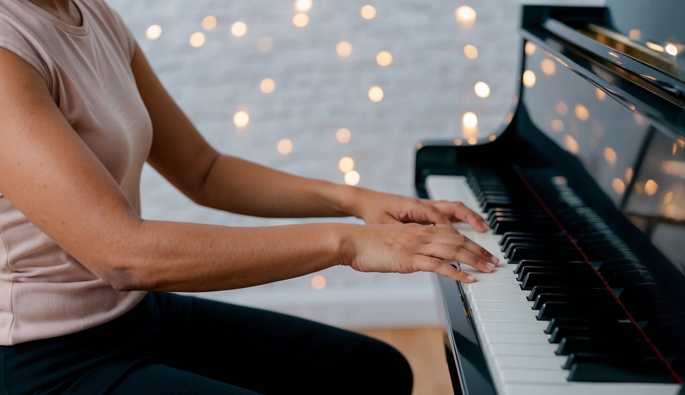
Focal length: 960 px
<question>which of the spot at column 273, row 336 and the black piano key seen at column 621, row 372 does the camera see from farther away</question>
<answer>the spot at column 273, row 336</answer>
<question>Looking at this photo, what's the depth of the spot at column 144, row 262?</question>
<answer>roughly 90.5 cm</answer>
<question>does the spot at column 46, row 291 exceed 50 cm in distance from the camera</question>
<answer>yes</answer>
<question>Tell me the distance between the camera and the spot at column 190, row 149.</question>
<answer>roughly 125.5 cm</answer>
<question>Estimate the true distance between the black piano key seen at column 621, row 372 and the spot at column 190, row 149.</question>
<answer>roughly 64.4 cm</answer>
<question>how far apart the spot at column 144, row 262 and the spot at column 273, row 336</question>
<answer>roughly 29.4 cm</answer>
